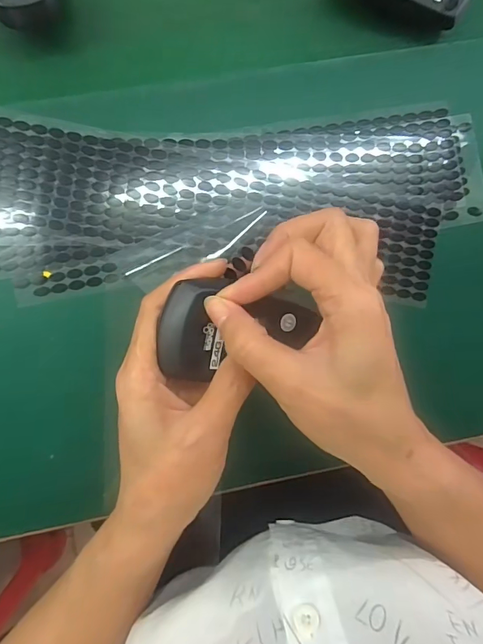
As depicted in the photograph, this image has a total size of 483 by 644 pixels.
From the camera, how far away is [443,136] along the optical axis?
0.317m

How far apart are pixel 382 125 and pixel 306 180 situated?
2.83 inches

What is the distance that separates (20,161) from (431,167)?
299mm

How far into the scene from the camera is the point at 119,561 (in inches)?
9.04

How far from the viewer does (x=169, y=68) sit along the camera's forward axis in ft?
0.990

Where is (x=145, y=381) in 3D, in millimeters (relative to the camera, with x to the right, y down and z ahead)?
(-49, 29, 220)

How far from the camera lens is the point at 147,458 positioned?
0.216 m

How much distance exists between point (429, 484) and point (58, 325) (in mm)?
246

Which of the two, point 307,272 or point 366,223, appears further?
point 366,223

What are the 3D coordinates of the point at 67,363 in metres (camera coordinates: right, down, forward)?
(-0.124, 0.029, 0.309)

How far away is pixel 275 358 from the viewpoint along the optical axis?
19.8cm

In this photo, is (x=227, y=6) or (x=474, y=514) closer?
(x=474, y=514)

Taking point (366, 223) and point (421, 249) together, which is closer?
point (366, 223)

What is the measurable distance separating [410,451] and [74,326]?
0.741 feet

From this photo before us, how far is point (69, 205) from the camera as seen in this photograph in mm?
293

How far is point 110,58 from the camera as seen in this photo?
0.295 m

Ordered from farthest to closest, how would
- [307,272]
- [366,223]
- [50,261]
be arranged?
[50,261] > [366,223] > [307,272]

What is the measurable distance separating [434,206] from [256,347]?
206 mm

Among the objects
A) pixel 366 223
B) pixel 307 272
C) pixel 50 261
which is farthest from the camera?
pixel 50 261

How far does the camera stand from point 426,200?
1.045 ft

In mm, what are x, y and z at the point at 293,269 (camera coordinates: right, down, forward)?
(24, -25, 200)

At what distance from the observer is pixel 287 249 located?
19.9 centimetres

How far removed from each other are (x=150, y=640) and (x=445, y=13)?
428 millimetres
